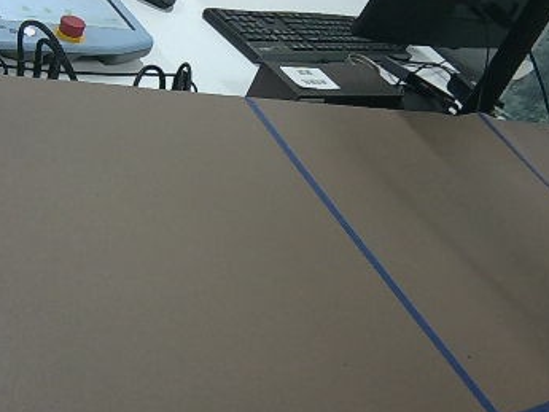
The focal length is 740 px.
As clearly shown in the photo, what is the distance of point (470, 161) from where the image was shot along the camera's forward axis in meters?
0.89

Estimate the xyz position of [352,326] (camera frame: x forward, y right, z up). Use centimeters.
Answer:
(54.8, 5.7, -8.8)

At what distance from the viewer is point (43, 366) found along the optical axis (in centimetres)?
40.6

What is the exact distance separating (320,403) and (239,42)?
74.5 cm

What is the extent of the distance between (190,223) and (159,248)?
4.4cm

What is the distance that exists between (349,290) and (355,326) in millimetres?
38

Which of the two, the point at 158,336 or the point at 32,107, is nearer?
the point at 158,336

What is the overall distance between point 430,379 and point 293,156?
25.8cm

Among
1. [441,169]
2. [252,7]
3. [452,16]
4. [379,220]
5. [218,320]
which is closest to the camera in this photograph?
[218,320]

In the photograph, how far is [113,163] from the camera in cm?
57.4

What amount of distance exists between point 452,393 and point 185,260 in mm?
213

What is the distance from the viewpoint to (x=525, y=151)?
995mm

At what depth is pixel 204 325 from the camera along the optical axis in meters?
0.48

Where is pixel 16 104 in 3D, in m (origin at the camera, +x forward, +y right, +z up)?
(0.577, -0.204, 0.080)

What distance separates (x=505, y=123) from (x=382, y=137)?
1.008 ft

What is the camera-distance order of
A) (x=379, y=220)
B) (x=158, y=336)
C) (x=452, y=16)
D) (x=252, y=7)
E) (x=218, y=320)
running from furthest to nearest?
1. (x=252, y=7)
2. (x=452, y=16)
3. (x=379, y=220)
4. (x=218, y=320)
5. (x=158, y=336)

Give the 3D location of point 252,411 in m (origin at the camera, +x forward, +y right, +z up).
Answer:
(0.447, -0.013, -0.121)

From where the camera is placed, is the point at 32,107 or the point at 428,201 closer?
the point at 32,107

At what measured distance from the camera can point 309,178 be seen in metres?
0.69

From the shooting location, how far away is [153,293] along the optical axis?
48.4 centimetres

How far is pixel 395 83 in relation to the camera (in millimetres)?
1247

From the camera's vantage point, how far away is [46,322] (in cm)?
42.9

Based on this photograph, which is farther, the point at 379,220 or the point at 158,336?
the point at 379,220
